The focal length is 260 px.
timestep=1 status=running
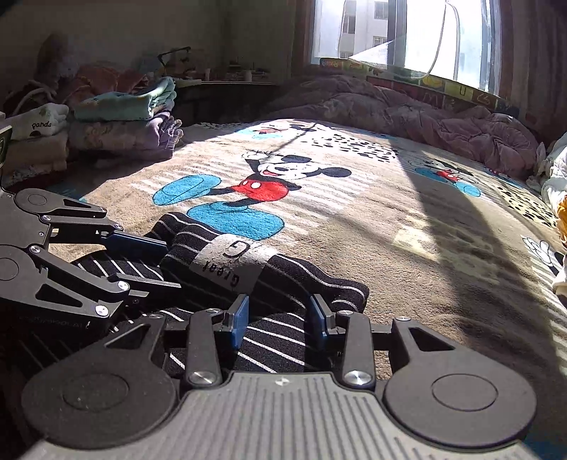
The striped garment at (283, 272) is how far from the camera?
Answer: 0.169 m
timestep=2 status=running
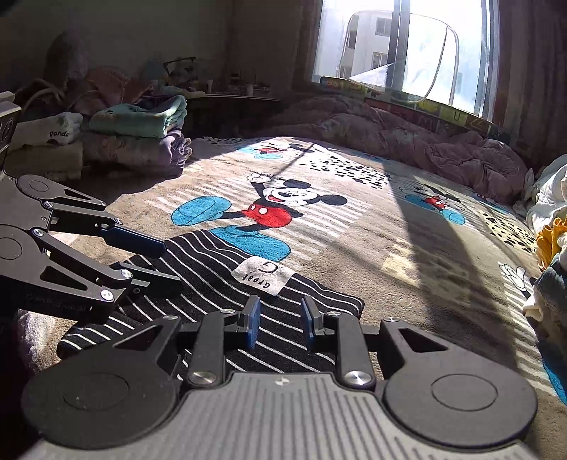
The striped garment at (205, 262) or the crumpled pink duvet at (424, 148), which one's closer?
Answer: the striped garment
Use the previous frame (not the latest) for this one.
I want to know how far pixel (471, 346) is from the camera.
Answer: 0.162 m
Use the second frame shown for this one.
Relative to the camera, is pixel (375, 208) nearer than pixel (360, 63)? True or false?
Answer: true
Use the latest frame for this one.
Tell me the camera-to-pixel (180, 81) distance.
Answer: 1.611 m
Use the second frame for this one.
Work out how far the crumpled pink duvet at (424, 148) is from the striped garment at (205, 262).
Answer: 1.426 m
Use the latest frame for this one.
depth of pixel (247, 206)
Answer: 0.466 m
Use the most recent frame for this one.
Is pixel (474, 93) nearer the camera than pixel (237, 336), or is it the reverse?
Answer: pixel (237, 336)
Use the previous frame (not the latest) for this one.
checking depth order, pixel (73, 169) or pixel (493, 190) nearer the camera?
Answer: pixel (73, 169)
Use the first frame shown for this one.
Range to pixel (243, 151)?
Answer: 0.608 m
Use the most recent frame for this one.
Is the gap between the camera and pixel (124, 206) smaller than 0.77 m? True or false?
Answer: true
